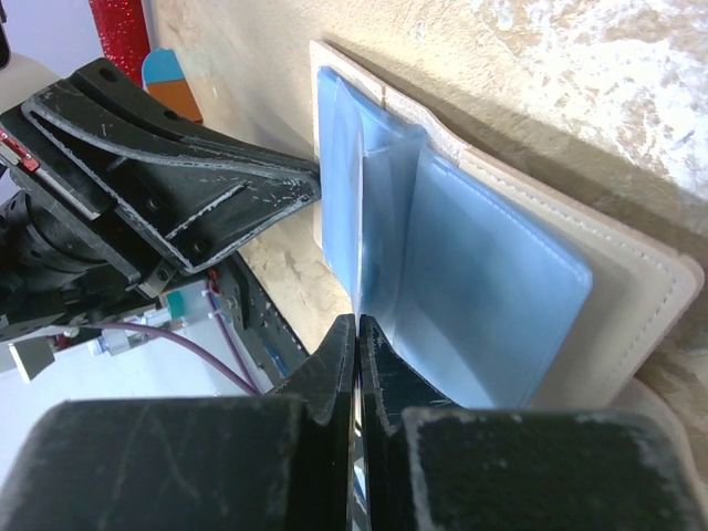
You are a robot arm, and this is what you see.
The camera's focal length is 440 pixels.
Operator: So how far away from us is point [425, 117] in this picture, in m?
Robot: about 0.13 m
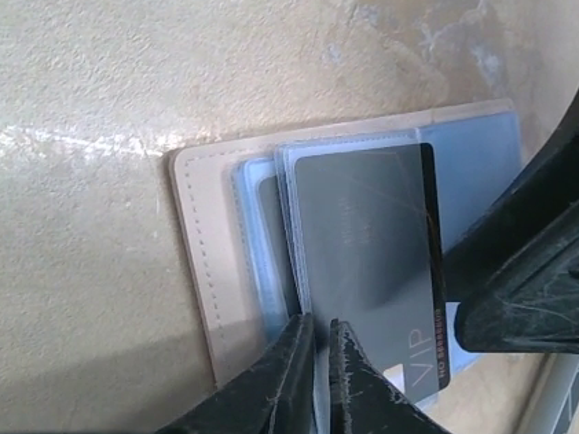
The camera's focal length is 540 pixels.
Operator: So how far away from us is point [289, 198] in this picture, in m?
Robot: about 0.15 m
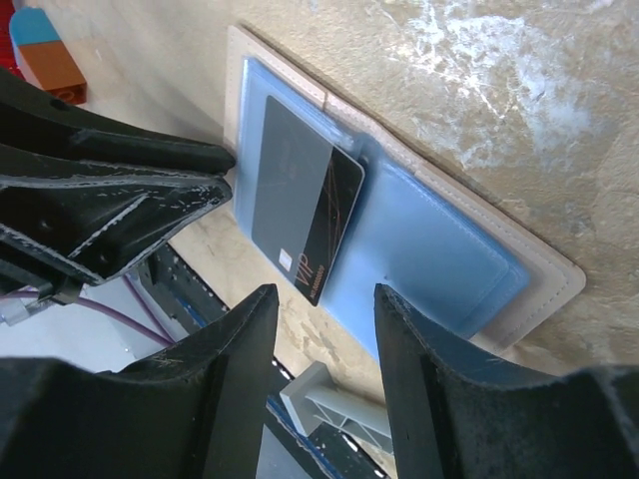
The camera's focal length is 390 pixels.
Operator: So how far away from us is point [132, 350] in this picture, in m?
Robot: about 0.77 m
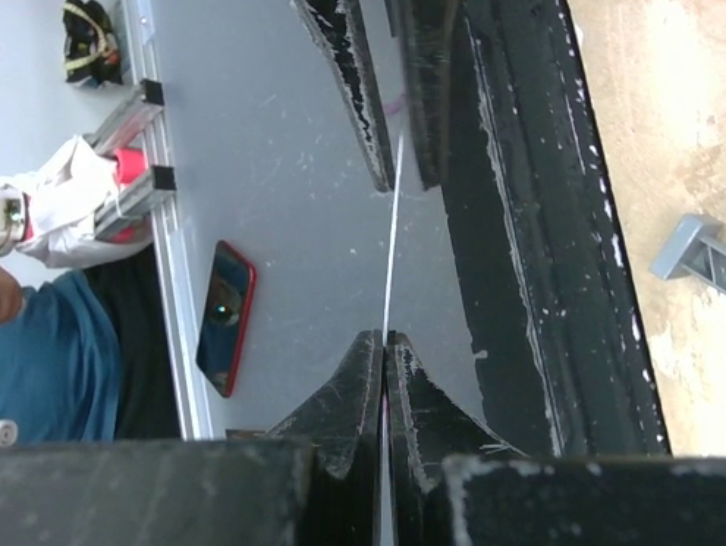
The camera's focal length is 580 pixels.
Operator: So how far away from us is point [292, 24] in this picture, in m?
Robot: about 0.51 m
